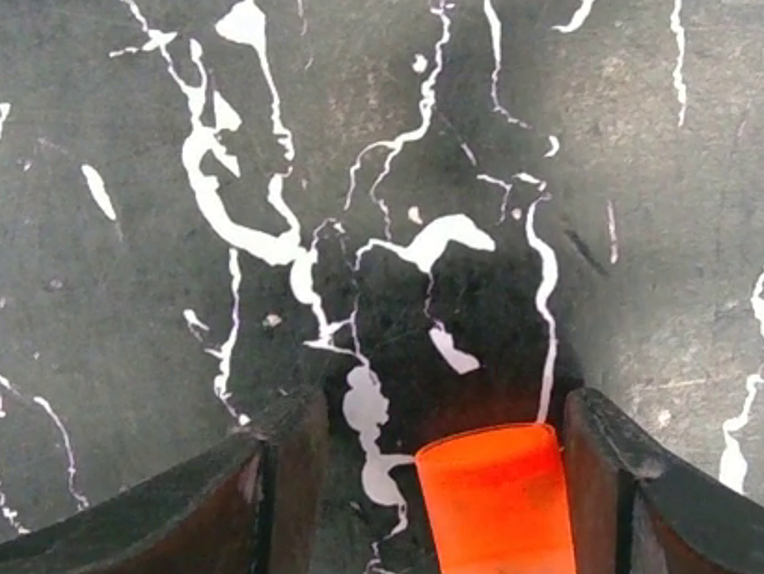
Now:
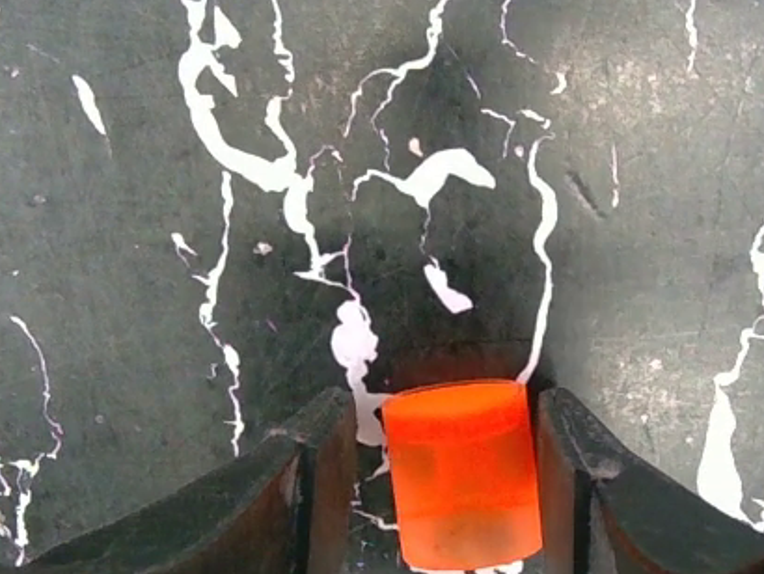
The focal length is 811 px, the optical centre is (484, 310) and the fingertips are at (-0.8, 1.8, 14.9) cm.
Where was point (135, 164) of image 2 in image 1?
[145, 246]
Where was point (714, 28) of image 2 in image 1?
[702, 84]
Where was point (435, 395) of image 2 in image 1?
[450, 446]
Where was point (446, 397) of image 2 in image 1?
[462, 448]
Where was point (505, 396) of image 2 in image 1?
[524, 442]
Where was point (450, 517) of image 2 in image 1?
[470, 567]
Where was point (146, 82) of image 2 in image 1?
[151, 168]
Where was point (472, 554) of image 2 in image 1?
out of view
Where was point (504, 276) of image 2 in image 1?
[508, 335]
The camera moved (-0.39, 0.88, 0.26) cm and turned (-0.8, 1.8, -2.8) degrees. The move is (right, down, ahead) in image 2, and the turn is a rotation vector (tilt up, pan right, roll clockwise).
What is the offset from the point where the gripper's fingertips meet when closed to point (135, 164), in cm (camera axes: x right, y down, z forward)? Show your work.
In image 1: (145, 246)
Lens distortion: small
With the camera's turn undone = (145, 246) rotated by (0.8, -1.8, 2.8) degrees = (118, 216)
Disparity in y = 216 - 164 = 52 px
Pixels from centre = 216 - 310 = -94 px
Depth = (focal length * move down - pixels from centre * move ahead) / disparity = (811 * 0.88 - (-94) * 0.26) / 52 = (713.68 - (-24.44)) / 52 = 738.12 / 52 = 14.2 cm
Right of the camera = (x - centre x) * depth / focal length = (135 - 484) * 14.2 / 811 = -6.1 cm
Down from the camera = (y - centre y) * depth / focal length = (164 - 310) * 14.2 / 811 = -2.6 cm
Offset = (right, down, depth) - fingertips = (-6.1, -2.6, 14.2) - (-0.8, 1.8, 14.9) = (-5.3, -4.4, -0.7) cm
If I closed now, would that point be between the fingertips? no
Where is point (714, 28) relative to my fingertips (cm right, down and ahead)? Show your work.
In image 1: (702, 84)
Lens distortion: small
With the camera's turn undone = (702, 84) rotated by (0.8, -1.8, 2.8) degrees = (687, 84)
Disparity in y = 84 - 28 = 56 px
Pixels from centre = 84 - 310 = -226 px
Depth = (focal length * move down - pixels from centre * move ahead) / disparity = (811 * 0.88 - (-226) * 0.26) / 56 = (713.68 - (-58.76)) / 56 = 772.44 / 56 = 13.8 cm
Right of the camera = (x - centre x) * depth / focal length = (714 - 484) * 13.8 / 811 = 3.9 cm
Down from the camera = (y - centre y) * depth / focal length = (28 - 310) * 13.8 / 811 = -4.8 cm
Offset = (right, down, depth) - fingertips = (3.9, -4.8, 13.8) - (-0.8, 1.8, 14.9) = (4.7, -6.6, -1.1) cm
If I closed now, would that point be between the fingertips? no
